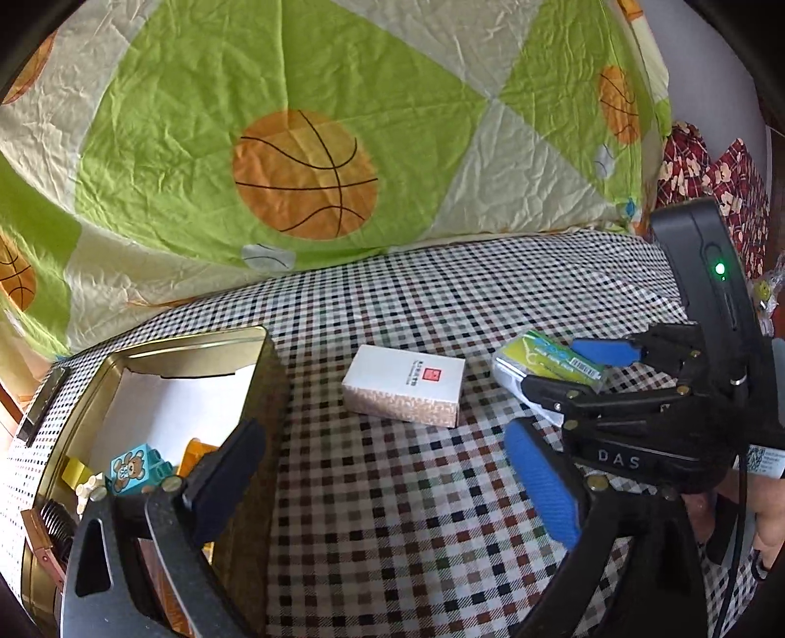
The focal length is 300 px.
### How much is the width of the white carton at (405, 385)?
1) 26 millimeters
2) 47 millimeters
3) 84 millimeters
2)

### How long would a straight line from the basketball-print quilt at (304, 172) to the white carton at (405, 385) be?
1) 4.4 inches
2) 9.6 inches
2)

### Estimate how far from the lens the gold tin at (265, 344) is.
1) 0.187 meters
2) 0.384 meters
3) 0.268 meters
1)

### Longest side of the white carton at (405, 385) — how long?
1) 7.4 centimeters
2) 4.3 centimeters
1)

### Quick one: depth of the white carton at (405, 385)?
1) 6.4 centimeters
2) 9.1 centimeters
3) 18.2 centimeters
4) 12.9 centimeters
3)

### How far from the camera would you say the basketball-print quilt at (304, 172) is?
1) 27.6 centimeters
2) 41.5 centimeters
1)

